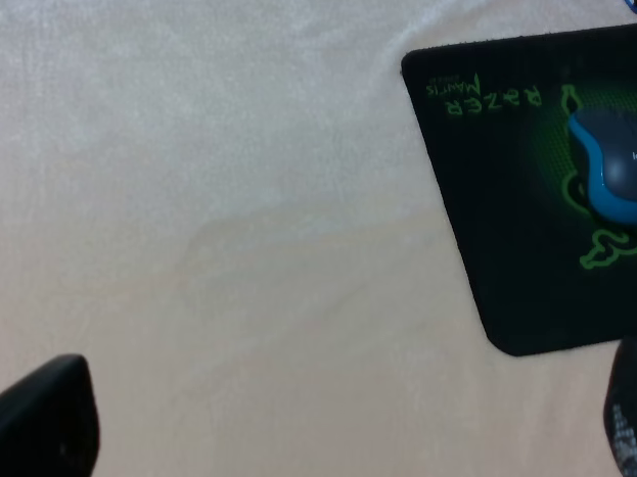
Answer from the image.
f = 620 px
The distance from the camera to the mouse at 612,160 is 38.5 cm.
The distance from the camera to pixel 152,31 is 48.5 cm.
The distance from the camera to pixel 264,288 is 37.6 cm.
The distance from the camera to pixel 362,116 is 44.5 cm.
